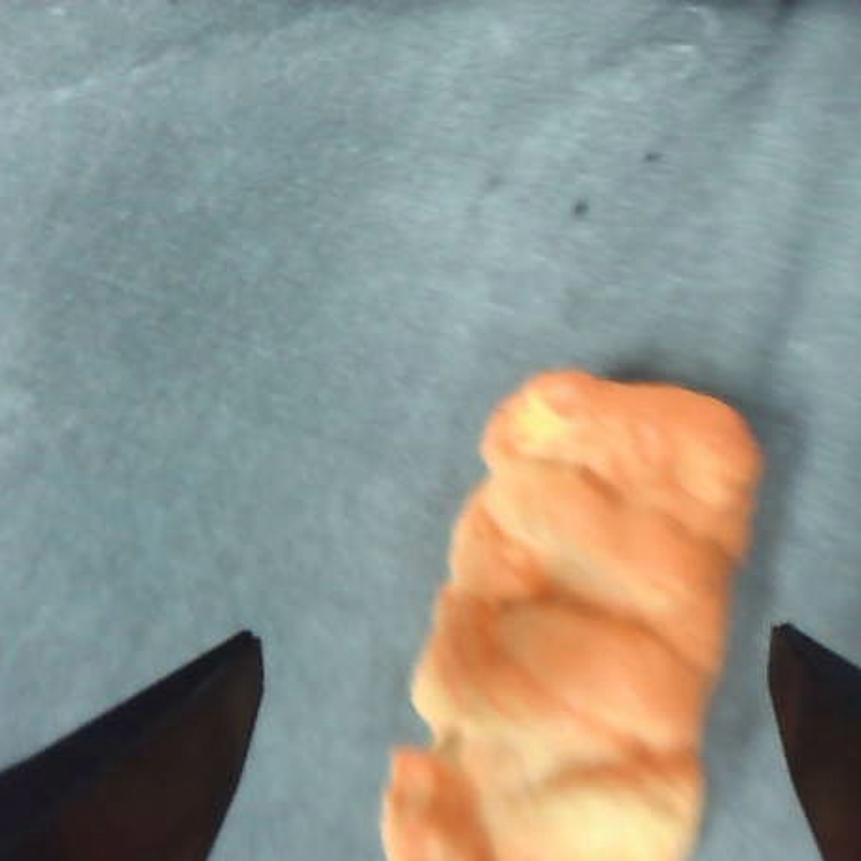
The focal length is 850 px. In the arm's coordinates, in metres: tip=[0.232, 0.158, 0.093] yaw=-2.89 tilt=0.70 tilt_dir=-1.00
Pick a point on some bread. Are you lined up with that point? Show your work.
Bread: at (576, 653)
Spot straight below the gripper: (561, 664)
Offset right in the picture ≈ 0.002 m
Offset up in the picture ≈ 0.001 m
Picture right, in the arm's axes = (cos(yaw), sin(yaw)) = (cos(-2.89), sin(-2.89)) = (-0.969, -0.249)
Picture up, in the arm's axes = (-sin(yaw), cos(yaw)) = (0.249, -0.969)
Move = offset right · picture right + offset up · picture up = 0.002 · (-0.969, -0.249) + 0.001 · (0.249, -0.969) = (-0.002, -0.001) m
Goal = tip + move = (0.232, 0.158) + (-0.002, -0.001) = (0.230, 0.157) m
Length of the move = √((-0.002)² + (-0.001)²) = 0.002 m
Lined up (within 0.02 m)? 0.002 < 0.02, so yes
